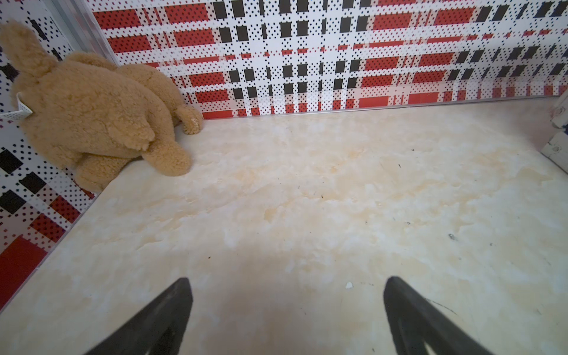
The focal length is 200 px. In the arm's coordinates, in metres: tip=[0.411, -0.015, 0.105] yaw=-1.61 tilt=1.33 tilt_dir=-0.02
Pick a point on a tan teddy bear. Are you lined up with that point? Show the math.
Tan teddy bear: at (92, 117)
Spot straight below the gripper: (292, 340)
Error right in the image ≈ -0.216 m
Error up in the image ≈ 0.170 m
Image right, in the arm's axes = (cos(yaw), sin(yaw)) = (cos(-1.61), sin(-1.61)) = (-0.039, -0.999)
Image up, in the arm's axes = (-sin(yaw), cos(yaw)) = (0.999, -0.039)
Move = error right * image right + error up * image up = -0.216 * (-0.039, -0.999) + 0.170 * (0.999, -0.039) = (0.178, 0.209) m
Goal = tip + move = (0.411, -0.015) + (0.178, 0.209) = (0.589, 0.194) m
Distance to move = sqrt(0.178^2 + 0.209^2) = 0.275 m
Lined up (within 0.02 m)? 0.275 >= 0.02, so no
